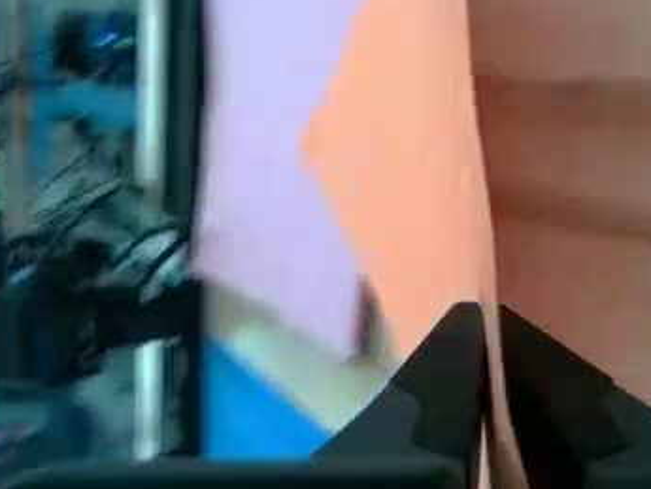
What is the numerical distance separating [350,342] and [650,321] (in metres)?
0.194

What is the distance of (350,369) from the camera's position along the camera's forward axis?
38.6 centimetres

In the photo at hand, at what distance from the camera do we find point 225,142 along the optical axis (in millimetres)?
508

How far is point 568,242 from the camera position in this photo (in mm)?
238

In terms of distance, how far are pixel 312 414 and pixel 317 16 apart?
0.260 meters

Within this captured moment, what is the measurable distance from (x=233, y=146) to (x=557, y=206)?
309mm

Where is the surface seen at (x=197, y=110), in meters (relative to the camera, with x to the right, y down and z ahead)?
(-0.106, -0.113, 0.542)

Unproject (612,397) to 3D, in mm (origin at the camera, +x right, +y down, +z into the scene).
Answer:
(33, 18, 66)

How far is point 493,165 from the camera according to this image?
0.271 meters

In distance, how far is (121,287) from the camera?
1.834 ft

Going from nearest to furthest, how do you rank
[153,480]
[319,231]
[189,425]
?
[153,480] → [319,231] → [189,425]

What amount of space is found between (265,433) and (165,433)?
162mm

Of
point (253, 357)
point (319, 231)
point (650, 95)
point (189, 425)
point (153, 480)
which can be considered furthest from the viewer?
point (189, 425)

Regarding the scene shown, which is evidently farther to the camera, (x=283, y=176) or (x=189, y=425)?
(x=189, y=425)

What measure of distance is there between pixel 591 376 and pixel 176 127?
0.519m

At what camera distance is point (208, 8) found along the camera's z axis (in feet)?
1.709

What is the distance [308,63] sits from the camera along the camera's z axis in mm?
395

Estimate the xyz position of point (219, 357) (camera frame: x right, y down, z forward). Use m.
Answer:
(-0.088, 0.097, 0.552)

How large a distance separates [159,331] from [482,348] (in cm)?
51.3

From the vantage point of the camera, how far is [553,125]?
0.789 feet

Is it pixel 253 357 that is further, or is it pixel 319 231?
pixel 253 357

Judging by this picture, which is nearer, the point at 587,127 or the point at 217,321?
the point at 587,127

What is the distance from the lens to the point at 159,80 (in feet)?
1.835
